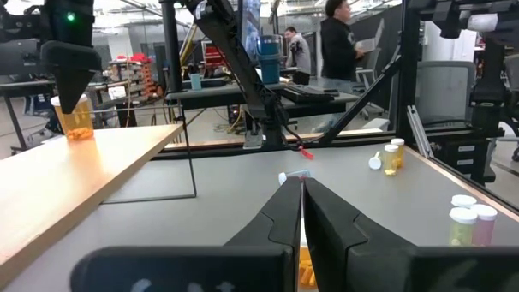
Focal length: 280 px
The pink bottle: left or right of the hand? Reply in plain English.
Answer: To reach the pink bottle, the hand has to go right.
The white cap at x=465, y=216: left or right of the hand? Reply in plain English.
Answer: To reach the white cap at x=465, y=216, the hand has to go right.
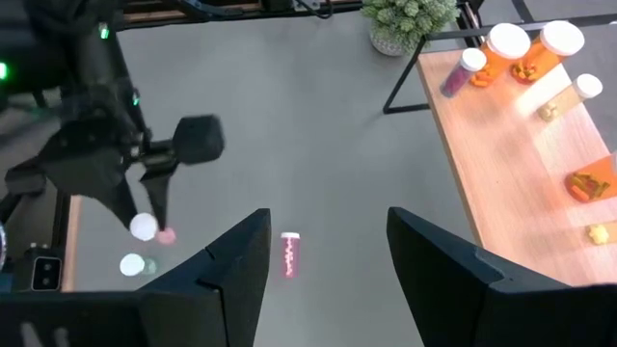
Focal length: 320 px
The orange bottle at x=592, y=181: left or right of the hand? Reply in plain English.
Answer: To reach the orange bottle at x=592, y=181, the hand has to go right.
